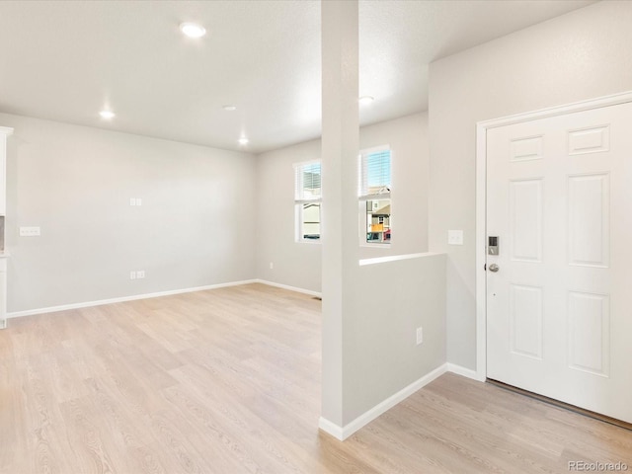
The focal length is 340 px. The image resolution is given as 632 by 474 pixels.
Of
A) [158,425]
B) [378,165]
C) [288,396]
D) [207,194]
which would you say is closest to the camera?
[158,425]

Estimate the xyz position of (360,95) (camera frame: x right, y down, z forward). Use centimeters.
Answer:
(50, -157, 371)

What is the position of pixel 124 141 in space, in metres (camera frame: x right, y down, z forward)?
(-3.06, -1.52, 5.36)

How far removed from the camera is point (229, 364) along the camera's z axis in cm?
303

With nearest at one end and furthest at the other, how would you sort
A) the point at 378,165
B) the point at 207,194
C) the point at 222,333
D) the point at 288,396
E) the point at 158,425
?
the point at 158,425
the point at 288,396
the point at 222,333
the point at 378,165
the point at 207,194

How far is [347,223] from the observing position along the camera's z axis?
1.96 m

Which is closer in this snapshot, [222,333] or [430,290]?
[430,290]

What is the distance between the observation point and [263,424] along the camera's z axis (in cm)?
213

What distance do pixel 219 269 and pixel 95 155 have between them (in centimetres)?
279

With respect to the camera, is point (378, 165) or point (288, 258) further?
point (288, 258)

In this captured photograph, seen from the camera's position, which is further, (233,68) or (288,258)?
(288,258)

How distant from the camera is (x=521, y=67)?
8.10 feet

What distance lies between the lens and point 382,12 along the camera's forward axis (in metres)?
2.27

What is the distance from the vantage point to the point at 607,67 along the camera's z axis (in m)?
2.12

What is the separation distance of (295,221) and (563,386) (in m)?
4.65

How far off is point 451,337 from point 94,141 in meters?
5.54

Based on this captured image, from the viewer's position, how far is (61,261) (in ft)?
15.9

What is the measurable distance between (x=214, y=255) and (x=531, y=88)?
18.2 ft

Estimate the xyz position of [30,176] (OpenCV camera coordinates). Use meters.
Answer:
(-3.90, -0.83, 4.57)

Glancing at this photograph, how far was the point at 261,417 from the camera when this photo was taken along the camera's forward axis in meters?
2.21

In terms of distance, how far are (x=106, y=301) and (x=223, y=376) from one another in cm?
351

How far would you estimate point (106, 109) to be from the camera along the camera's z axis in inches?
165

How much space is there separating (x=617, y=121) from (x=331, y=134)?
1812 mm
